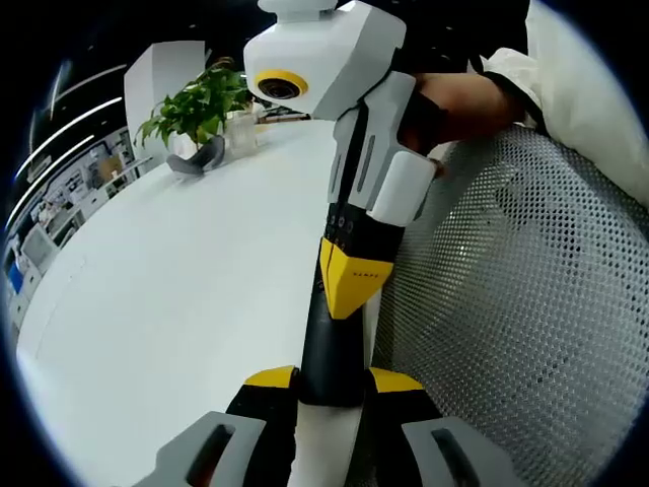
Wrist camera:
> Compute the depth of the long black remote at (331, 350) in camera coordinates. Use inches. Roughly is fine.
5 in.
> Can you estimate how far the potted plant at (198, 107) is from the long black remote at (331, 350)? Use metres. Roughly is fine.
0.64 m.
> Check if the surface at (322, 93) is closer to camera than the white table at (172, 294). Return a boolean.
True
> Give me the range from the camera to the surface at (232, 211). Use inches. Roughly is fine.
11 in.
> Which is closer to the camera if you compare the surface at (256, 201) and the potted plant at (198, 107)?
The surface at (256, 201).
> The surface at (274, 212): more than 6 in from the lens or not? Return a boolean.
True
